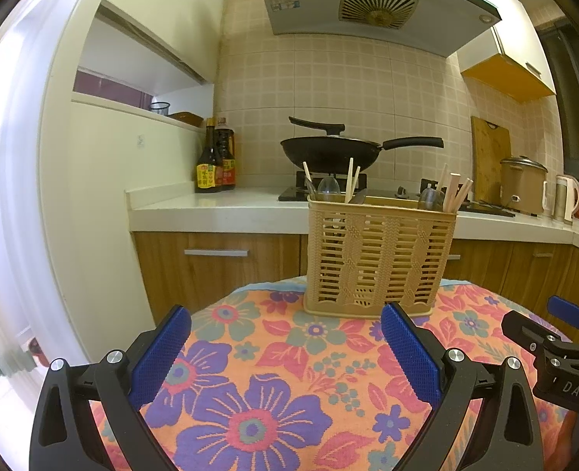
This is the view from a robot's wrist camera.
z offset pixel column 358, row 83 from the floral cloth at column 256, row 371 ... 67cm
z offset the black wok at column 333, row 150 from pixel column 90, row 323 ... 27cm
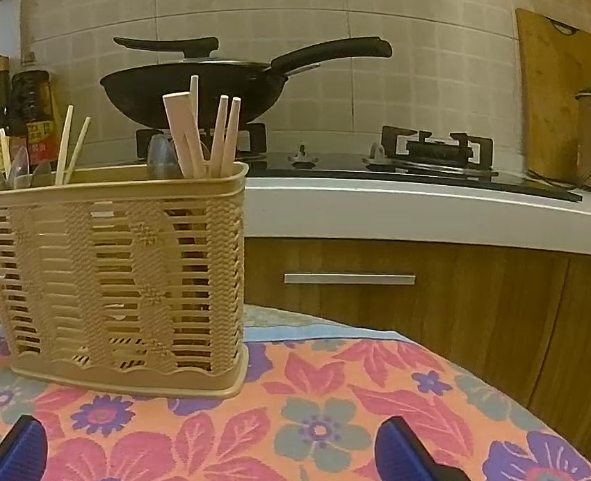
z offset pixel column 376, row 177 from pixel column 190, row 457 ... 30cm
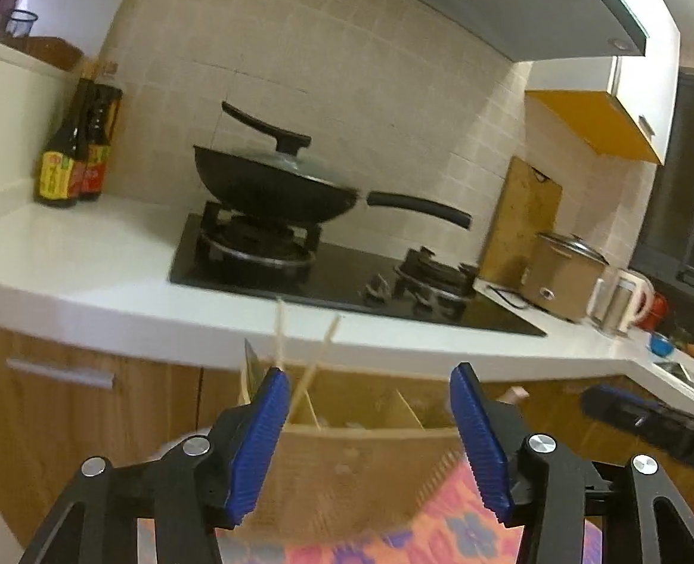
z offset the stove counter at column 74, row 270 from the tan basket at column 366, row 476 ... 11cm
